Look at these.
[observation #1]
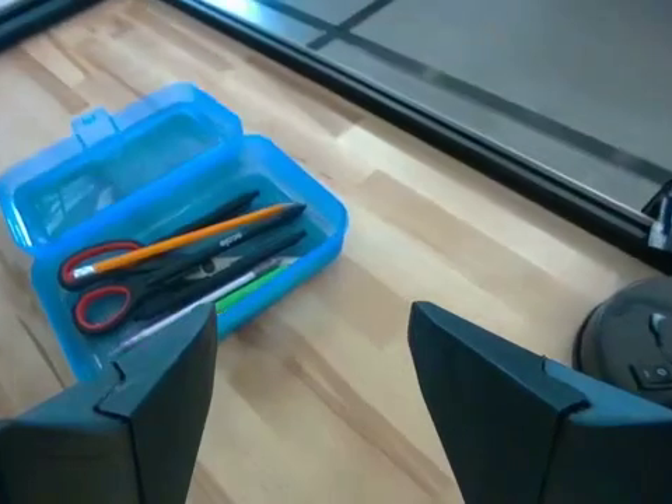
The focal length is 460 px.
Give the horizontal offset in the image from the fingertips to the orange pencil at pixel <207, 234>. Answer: 2.7 inches left
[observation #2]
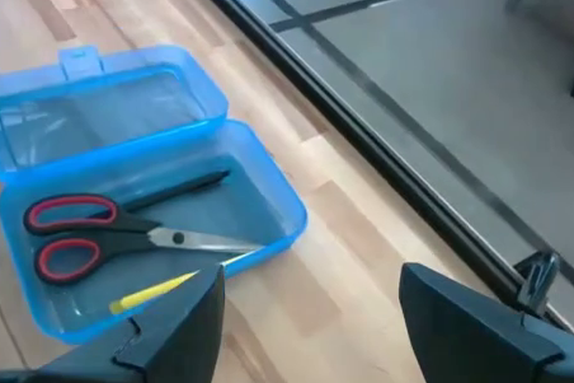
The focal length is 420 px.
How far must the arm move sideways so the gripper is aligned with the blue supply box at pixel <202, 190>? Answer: 3.4 inches left
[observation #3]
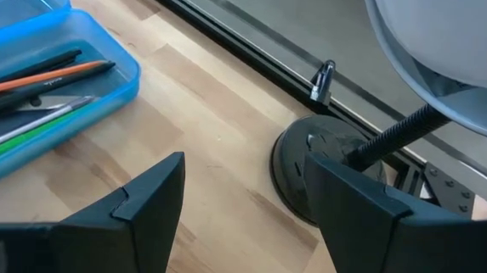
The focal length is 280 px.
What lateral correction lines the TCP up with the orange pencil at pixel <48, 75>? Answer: 8.0 inches left
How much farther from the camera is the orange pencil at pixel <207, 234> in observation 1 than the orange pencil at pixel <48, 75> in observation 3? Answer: 2.4 inches
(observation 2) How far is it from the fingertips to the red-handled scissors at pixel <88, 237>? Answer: Approximately 10.5 inches
